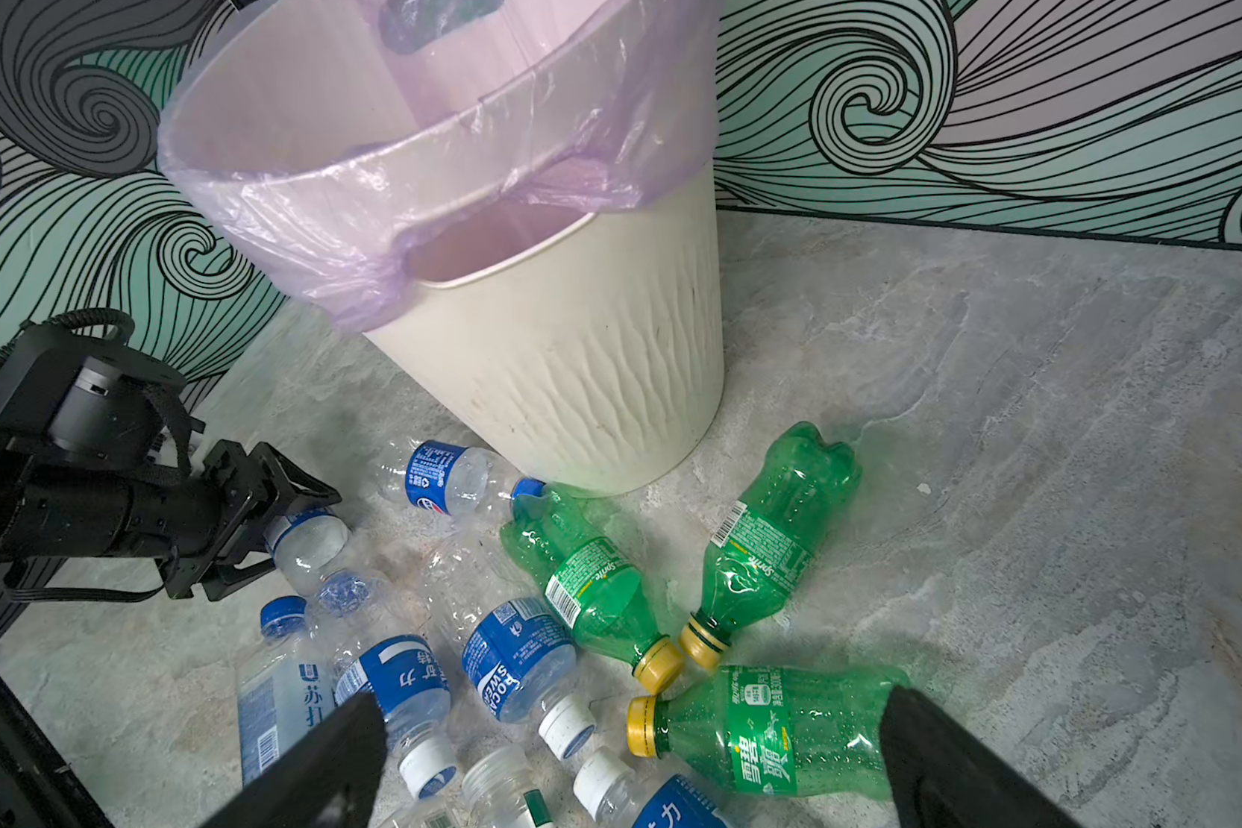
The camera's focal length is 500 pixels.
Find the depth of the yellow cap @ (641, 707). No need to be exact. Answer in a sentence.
Seen from the camera, the yellow cap @ (641, 707) lies at a depth of 30 cm.
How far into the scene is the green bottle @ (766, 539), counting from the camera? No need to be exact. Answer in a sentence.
Measured from the camera, the green bottle @ (766, 539) is 31 cm away.
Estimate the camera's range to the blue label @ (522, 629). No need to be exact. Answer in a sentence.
Measured from the camera, the blue label @ (522, 629) is 32 cm away.
